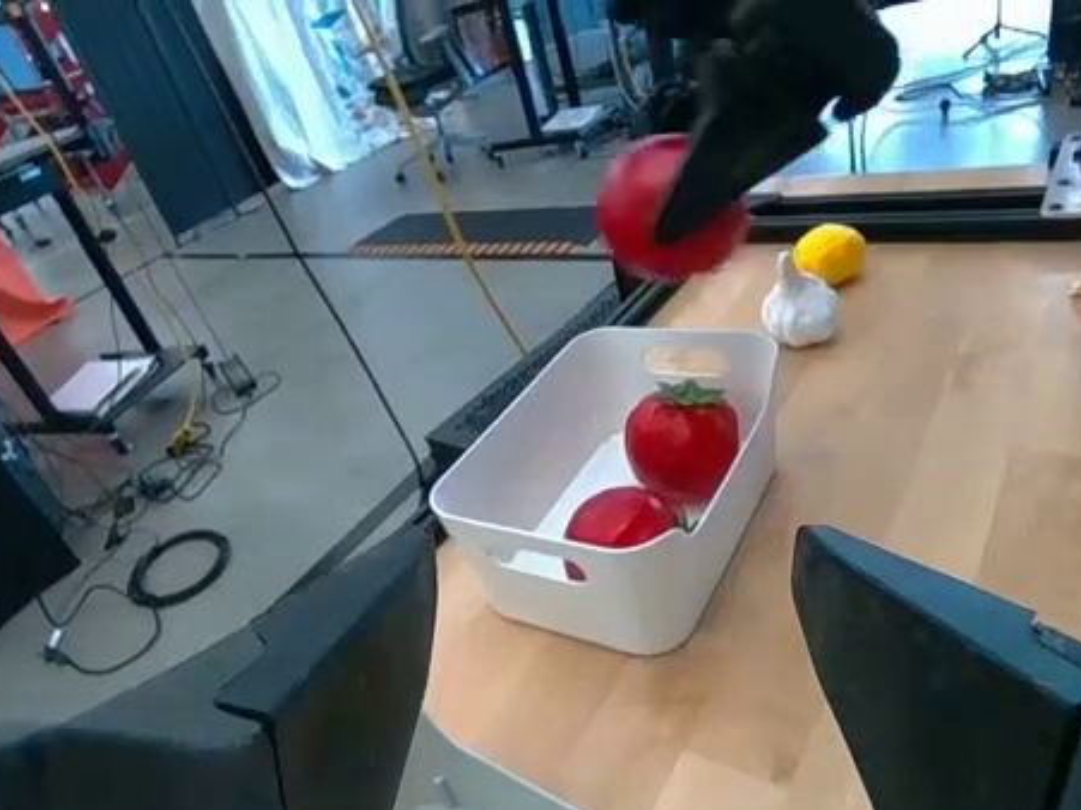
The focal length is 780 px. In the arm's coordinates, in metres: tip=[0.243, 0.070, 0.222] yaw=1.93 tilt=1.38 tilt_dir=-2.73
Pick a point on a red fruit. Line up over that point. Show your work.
Red fruit: pixel (679, 427)
Going straight down, the gripper lands: below the picture
Offset right in the picture ~ 0.026 m
Offset up in the picture ~ 0.274 m
Picture right, in the arm's axes = (cos(yaw), sin(yaw)) = (cos(1.93), sin(1.93)) = (-0.352, 0.936)
Picture up, in the arm's axes = (-sin(yaw), cos(yaw)) = (-0.936, -0.352)
Move = offset right * picture right + offset up * picture up = 0.026 * (-0.352, 0.936) + 0.274 * (-0.936, -0.352) = (-0.266, -0.072) m
New position = tip + move = (0.243, 0.070) + (-0.266, -0.072) = (-0.023, -0.002) m
Distance to move = sqrt((-0.266)**2 + (-0.072)**2) = 0.276 m
Already lined up (within 0.02 m)? 0.276 >= 0.02, so no
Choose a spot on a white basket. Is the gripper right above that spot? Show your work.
White basket: pixel (542, 463)
Going straight down, the gripper lands: below the picture
Offset right in the picture ~ -0.059 m
Offset up in the picture ~ 0.331 m
Picture right, in the arm's axes = (cos(yaw), sin(yaw)) = (cos(1.93), sin(1.93)) = (-0.352, 0.936)
Picture up, in the arm's axes = (-sin(yaw), cos(yaw)) = (-0.936, -0.352)
Move = offset right * picture right + offset up * picture up = -0.059 * (-0.352, 0.936) + 0.331 * (-0.936, -0.352) = (-0.289, -0.172) m
New position = tip + move = (0.243, 0.070) + (-0.289, -0.172) = (-0.046, -0.102) m
Distance to move = sqrt((-0.289)**2 + (-0.172)**2) = 0.336 m
Lined up (within 0.02 m)? 0.336 >= 0.02, so no
